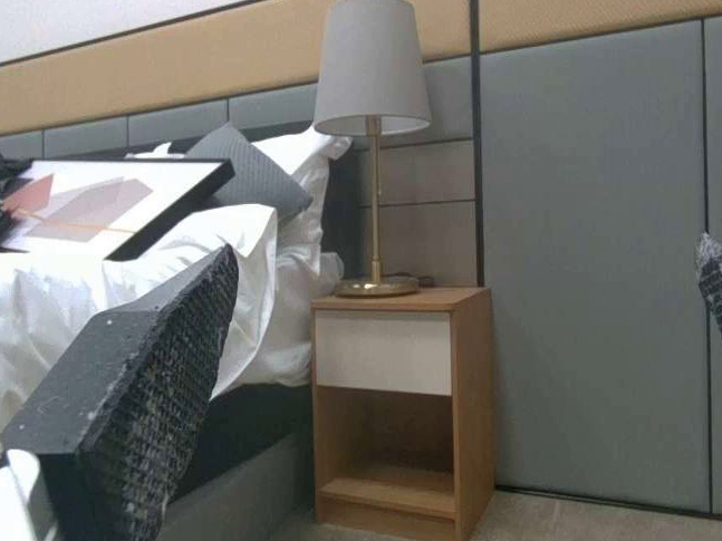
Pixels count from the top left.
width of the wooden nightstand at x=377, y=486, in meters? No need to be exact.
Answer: 0.47 meters
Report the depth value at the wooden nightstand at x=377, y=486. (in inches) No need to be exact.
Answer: 54 inches
